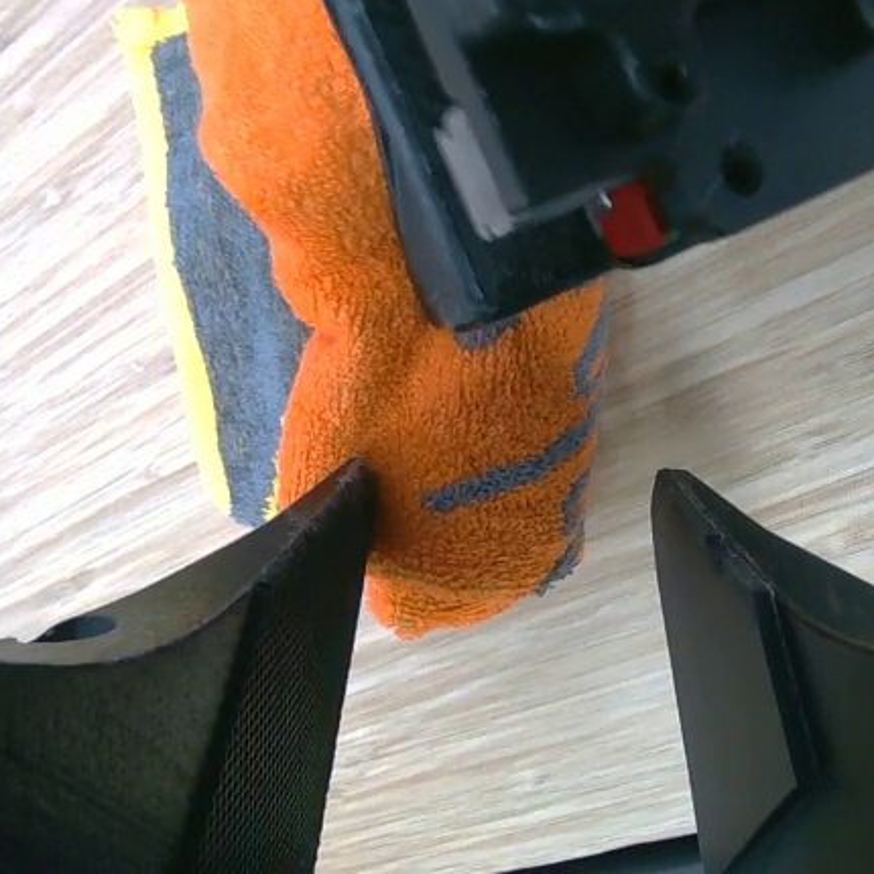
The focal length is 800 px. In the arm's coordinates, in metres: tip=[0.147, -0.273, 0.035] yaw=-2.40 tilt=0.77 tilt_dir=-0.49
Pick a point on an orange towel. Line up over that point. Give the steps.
Orange towel: pixel (474, 427)
Spot straight below the gripper: (518, 488)
Offset right in the image ~ -0.002 m
Offset up in the image ~ 0.014 m
Image right, in the arm's axes = (cos(yaw), sin(yaw)) = (cos(-2.40), sin(-2.40)) = (-0.737, -0.675)
Image up, in the arm's axes = (-sin(yaw), cos(yaw)) = (0.675, -0.737)
Move = offset right * image right + offset up * image up = -0.002 * (-0.737, -0.675) + 0.014 * (0.675, -0.737) = (0.011, -0.009) m
New position = tip + move = (0.147, -0.273) + (0.011, -0.009) = (0.158, -0.282) m
Length of the move = sqrt(0.011**2 + (-0.009)**2) = 0.014 m
Lined up already (within 0.02 m)? 0.014 < 0.02, so yes
